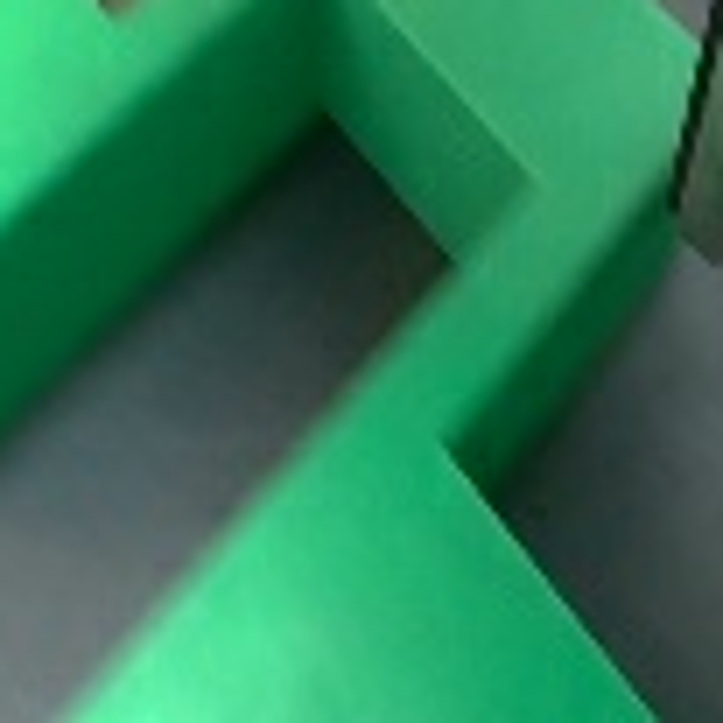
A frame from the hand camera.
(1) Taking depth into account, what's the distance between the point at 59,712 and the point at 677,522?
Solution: About 0.082 metres.
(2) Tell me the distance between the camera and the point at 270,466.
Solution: About 0.153 metres.
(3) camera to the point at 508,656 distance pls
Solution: About 0.114 metres.
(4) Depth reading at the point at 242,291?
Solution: About 0.162 metres.
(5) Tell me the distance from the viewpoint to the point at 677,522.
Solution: About 0.149 metres.
